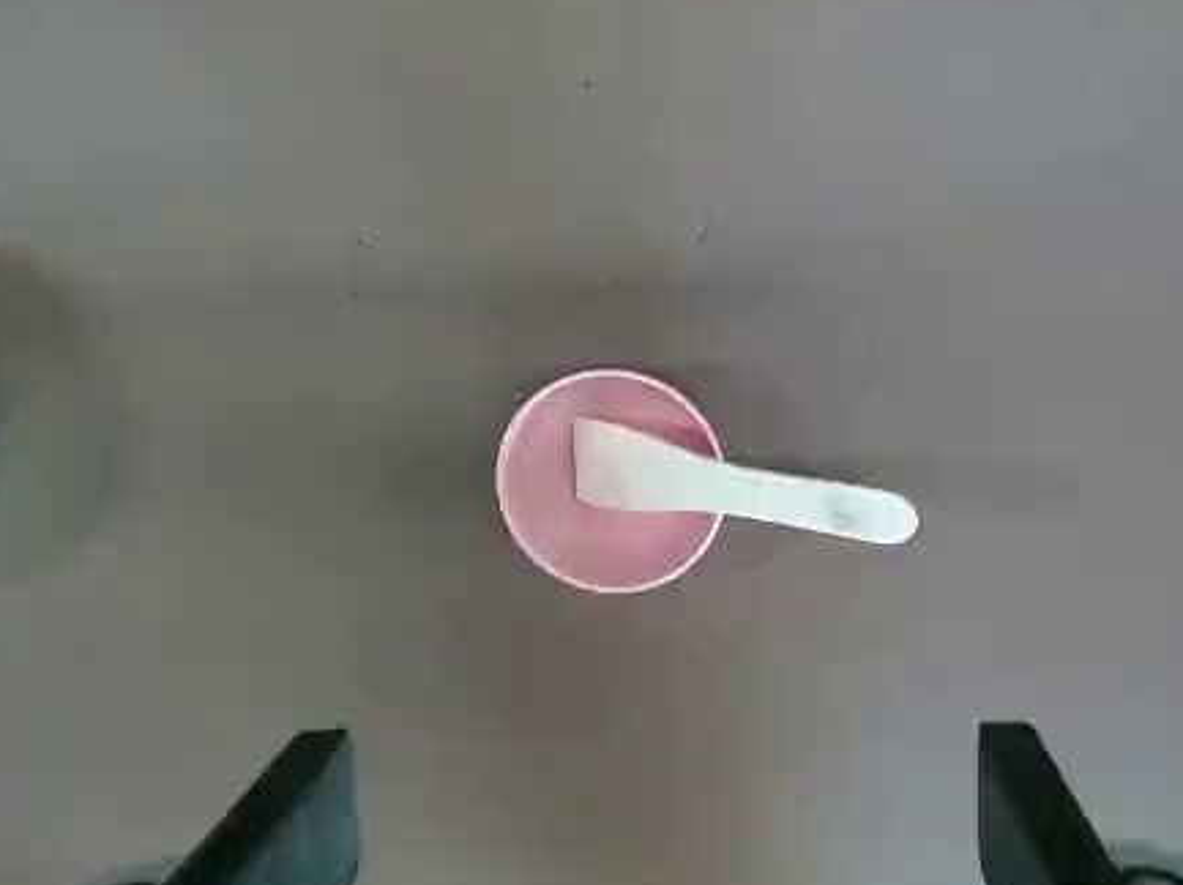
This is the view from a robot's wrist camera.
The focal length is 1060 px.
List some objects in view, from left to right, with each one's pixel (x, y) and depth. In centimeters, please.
- pink bowl: [594, 550]; 57.3 cm
- white spatula: [616, 465]; 58.0 cm

